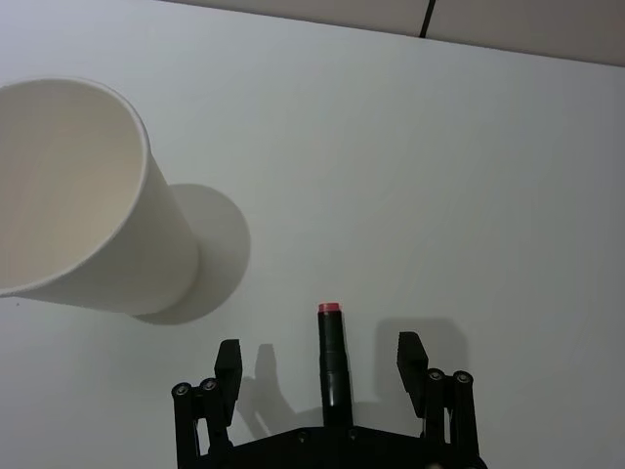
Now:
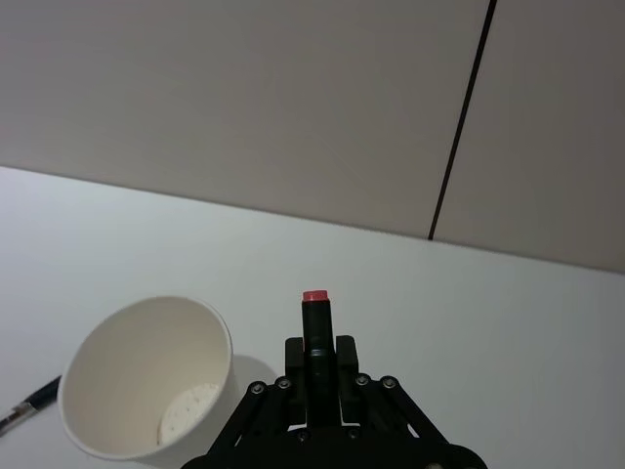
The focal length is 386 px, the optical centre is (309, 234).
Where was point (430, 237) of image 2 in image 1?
[422, 35]
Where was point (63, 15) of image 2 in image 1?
out of view
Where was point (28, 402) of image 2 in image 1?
out of view
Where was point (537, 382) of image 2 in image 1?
[536, 198]
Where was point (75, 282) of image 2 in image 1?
out of view
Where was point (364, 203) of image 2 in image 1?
out of view
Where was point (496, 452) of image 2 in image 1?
[484, 272]
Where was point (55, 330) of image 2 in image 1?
out of view
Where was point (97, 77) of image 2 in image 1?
out of view
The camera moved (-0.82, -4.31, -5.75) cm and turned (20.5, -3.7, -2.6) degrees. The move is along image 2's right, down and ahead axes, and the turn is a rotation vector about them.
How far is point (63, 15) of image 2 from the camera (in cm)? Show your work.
Same point in image 1: out of view, so can't triangulate
Depth ≈ 32.2 cm
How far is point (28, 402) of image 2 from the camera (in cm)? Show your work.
Same point in image 1: out of view, so can't triangulate
Depth ≈ 29.2 cm
